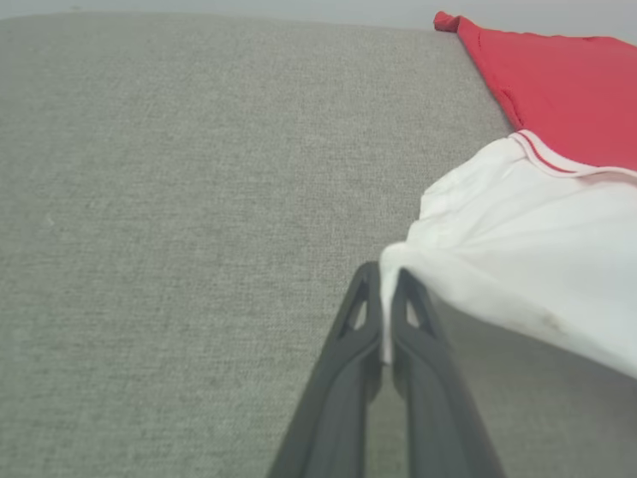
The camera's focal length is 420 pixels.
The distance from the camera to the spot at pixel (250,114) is 25 cm.
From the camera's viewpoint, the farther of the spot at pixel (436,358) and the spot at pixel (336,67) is the spot at pixel (336,67).
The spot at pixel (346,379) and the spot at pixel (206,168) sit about 17 cm from each other.
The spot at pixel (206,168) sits 22 cm from the camera.
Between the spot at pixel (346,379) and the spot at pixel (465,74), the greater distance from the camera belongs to the spot at pixel (465,74).
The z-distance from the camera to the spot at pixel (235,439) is 14 cm.
